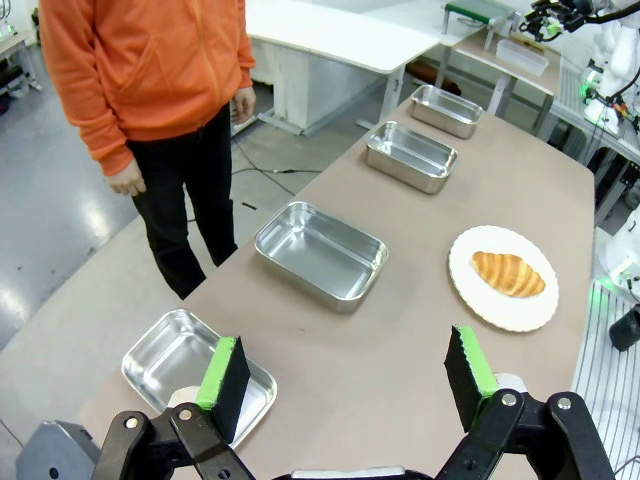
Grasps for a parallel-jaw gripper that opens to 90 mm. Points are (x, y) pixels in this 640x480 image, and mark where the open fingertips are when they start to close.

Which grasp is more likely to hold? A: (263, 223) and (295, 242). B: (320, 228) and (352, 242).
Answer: A

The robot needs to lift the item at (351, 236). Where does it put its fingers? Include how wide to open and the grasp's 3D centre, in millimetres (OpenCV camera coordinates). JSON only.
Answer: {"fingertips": [[354, 279], [382, 296]], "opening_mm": 50, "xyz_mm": [73, 64, 541]}

